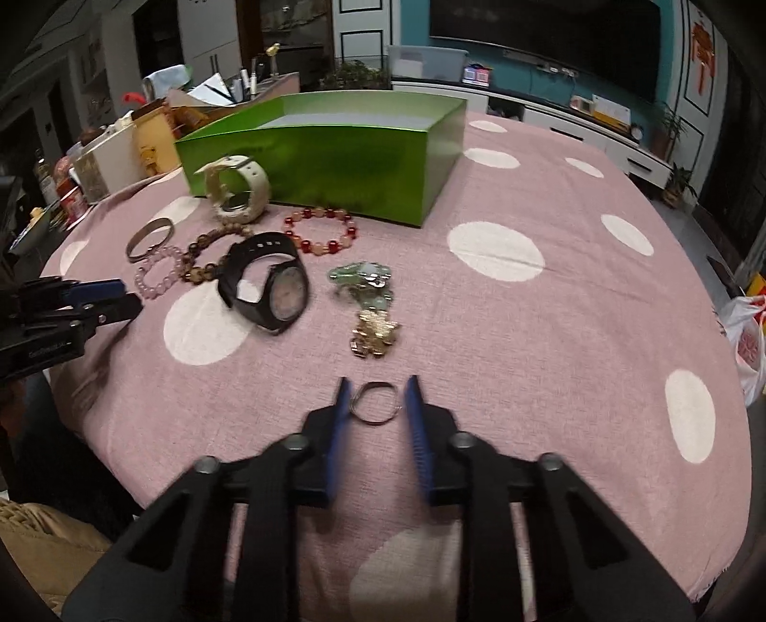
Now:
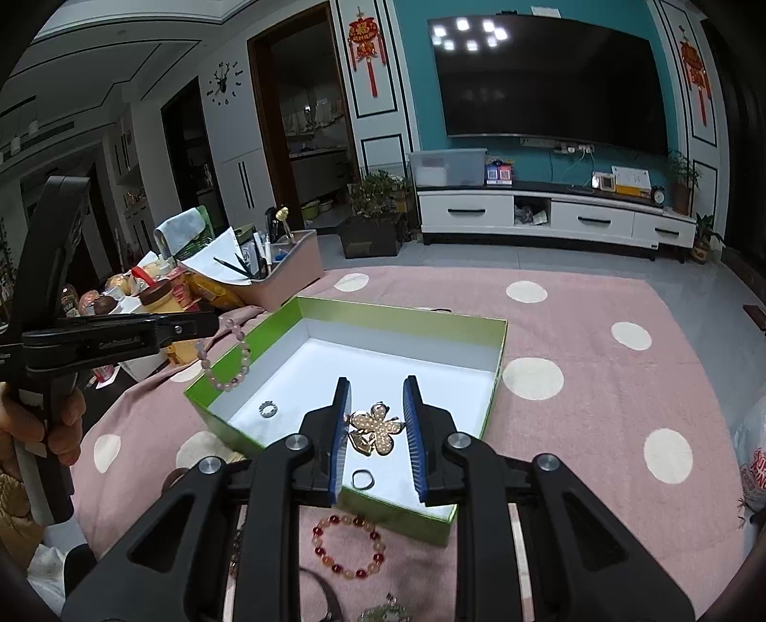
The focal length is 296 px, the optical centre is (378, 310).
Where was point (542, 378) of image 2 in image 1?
[500, 160]
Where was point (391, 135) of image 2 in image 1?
[372, 30]
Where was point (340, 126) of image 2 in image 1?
[319, 24]
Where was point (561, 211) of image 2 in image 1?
[534, 119]
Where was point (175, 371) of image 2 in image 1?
[154, 178]
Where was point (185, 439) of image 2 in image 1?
[159, 210]
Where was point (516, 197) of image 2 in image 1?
[490, 98]
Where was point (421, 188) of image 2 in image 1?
[396, 78]
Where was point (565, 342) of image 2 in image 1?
[521, 151]
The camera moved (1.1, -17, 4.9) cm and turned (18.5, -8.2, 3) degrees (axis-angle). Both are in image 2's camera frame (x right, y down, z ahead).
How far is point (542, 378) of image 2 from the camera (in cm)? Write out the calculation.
In image 1: (500, 160)
Lens distortion: too large to triangulate
Depth ≈ 29.0 cm
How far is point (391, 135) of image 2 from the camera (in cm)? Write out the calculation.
In image 1: (372, 30)
Lens distortion: too large to triangulate
Depth ≈ 185.6 cm
